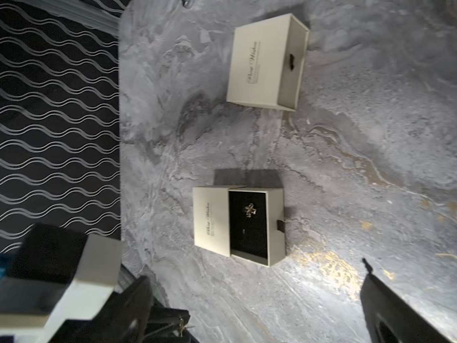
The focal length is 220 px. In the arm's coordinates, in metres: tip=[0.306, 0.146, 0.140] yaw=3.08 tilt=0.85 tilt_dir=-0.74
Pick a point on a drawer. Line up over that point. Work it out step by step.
Drawer: pixel (248, 225)
Going straight down, the gripper lands at: (359, 229)
Gap right in the image ≈ -0.120 m
Gap up in the image ≈ -0.012 m
Image right, in the arm's axes = (cos(yaw), sin(yaw)) = (cos(3.08), sin(3.08)) = (-0.998, 0.062)
Image up, in the arm's axes = (-sin(yaw), cos(yaw)) = (-0.062, -0.998)
Move = gap right × image right + gap up × image up = -0.120 × (-0.998, 0.062) + (-0.012) × (-0.062, -0.998) = (0.121, 0.005) m
Target = tip + move = (0.306, 0.146) + (0.121, 0.005) = (0.427, 0.151) m
Length of the move = √(0.121² + 0.005²) = 0.121 m
Lined up before moving (within 0.02 m)? 0.121 ≥ 0.02, so no
